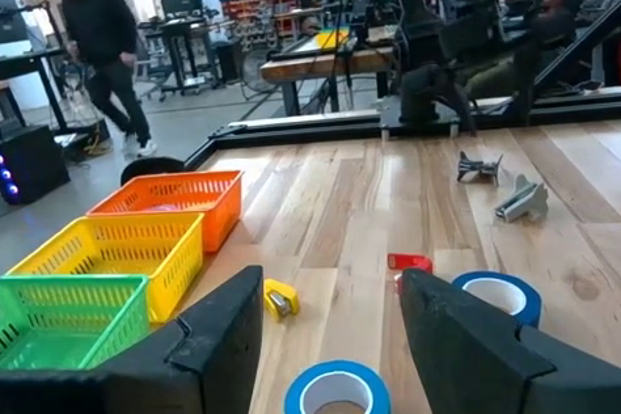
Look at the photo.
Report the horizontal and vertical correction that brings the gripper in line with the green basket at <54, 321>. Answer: left by 22.1 centimeters, down by 15.3 centimeters
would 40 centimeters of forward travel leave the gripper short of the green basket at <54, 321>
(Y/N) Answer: N
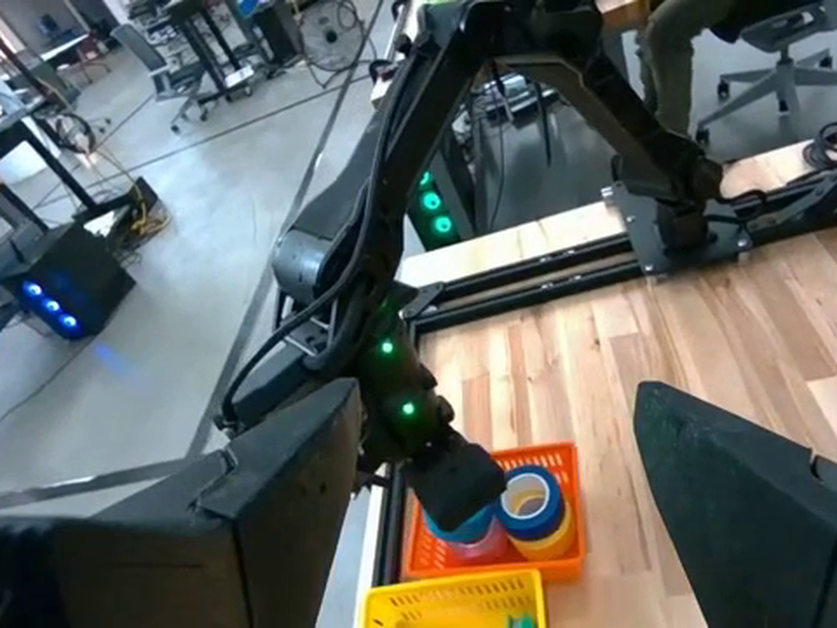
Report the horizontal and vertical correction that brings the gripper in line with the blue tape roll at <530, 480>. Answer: right by 5.8 centimeters, down by 25.0 centimeters
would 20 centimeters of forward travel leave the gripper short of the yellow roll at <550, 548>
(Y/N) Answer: Y
